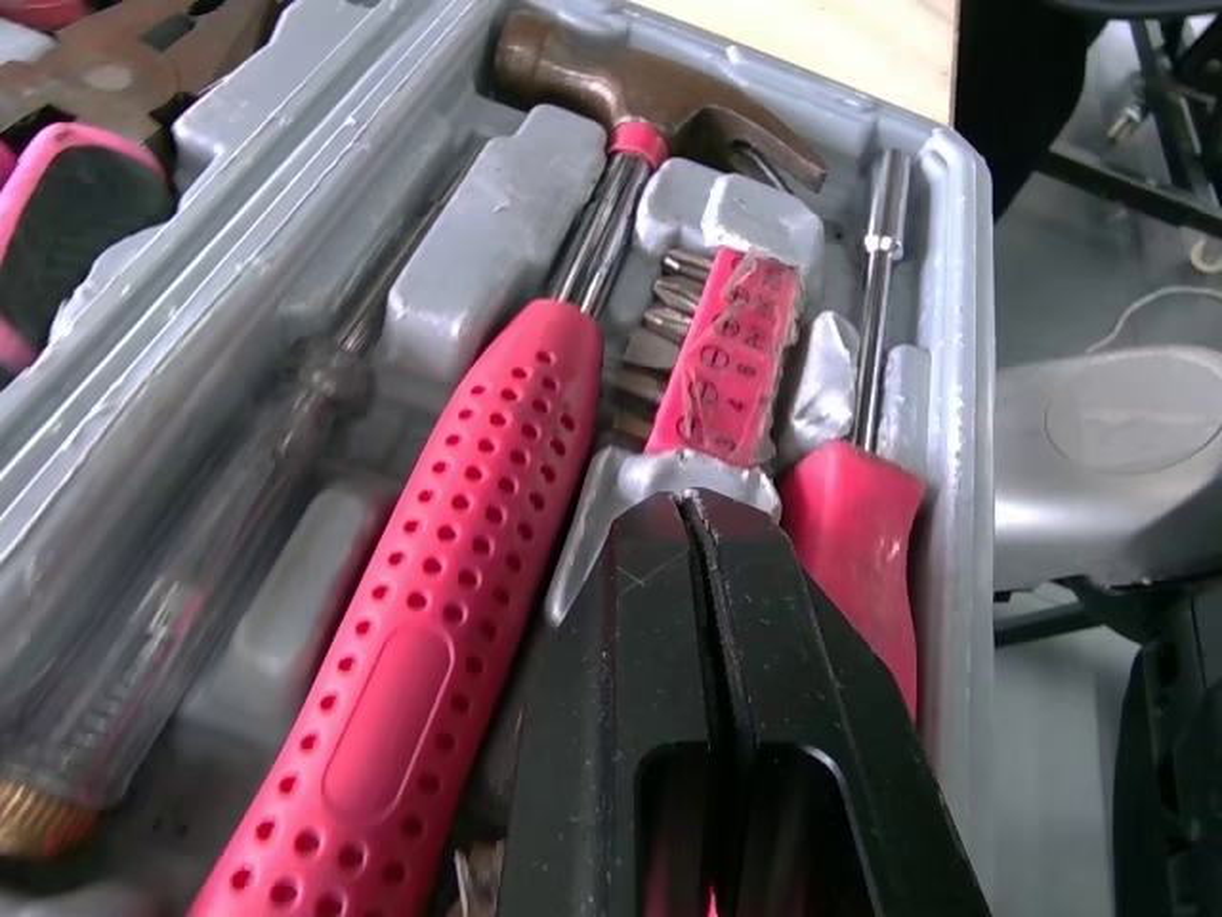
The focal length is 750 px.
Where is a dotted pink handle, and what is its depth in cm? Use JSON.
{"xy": [340, 835], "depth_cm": 7.8}
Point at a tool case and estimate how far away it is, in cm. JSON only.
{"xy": [316, 157], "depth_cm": 11.8}
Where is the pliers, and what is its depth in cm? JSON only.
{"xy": [728, 663], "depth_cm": 6.2}
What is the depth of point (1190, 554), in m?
0.27
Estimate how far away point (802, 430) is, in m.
0.12
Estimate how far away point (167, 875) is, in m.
0.08
